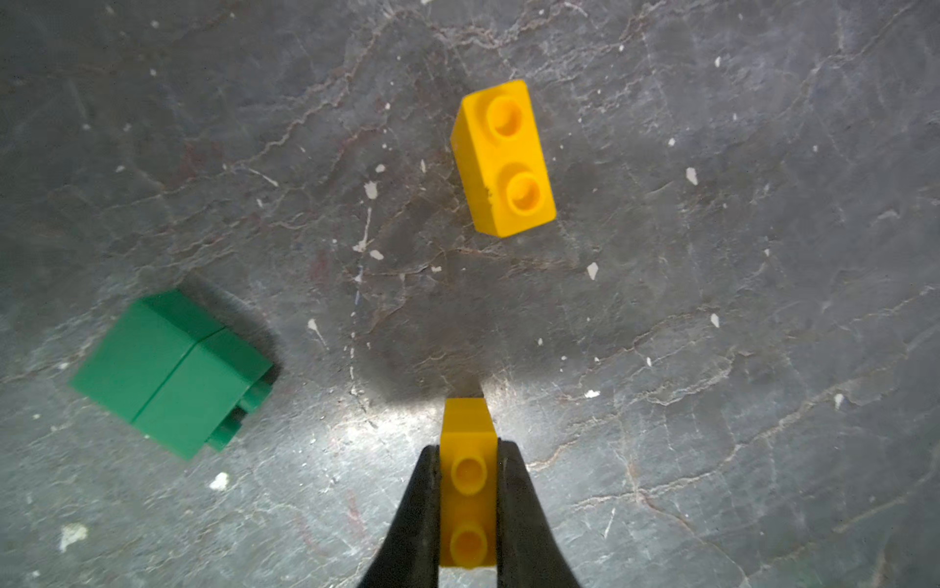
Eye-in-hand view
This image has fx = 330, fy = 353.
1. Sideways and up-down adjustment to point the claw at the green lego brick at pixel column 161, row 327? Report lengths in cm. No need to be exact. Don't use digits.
Nine centimetres left / three centimetres up.
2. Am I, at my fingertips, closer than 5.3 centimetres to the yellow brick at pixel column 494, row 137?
Nope.
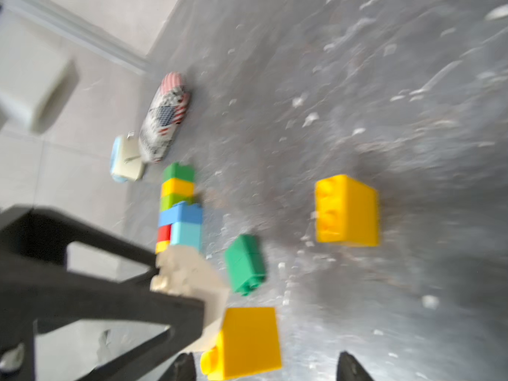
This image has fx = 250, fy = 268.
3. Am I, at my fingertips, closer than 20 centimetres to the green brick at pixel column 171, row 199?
Nope.
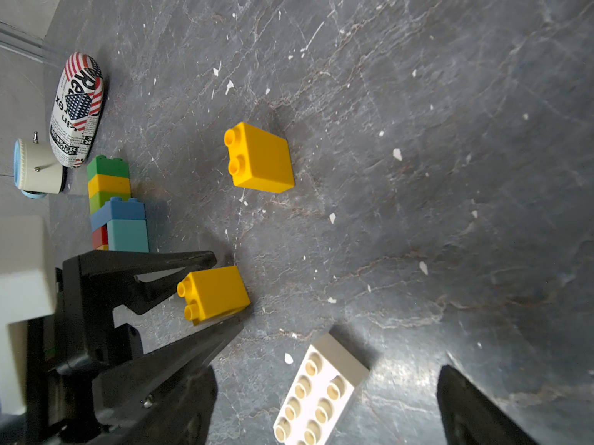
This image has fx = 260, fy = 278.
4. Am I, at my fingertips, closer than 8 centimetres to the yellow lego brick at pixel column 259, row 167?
Nope.
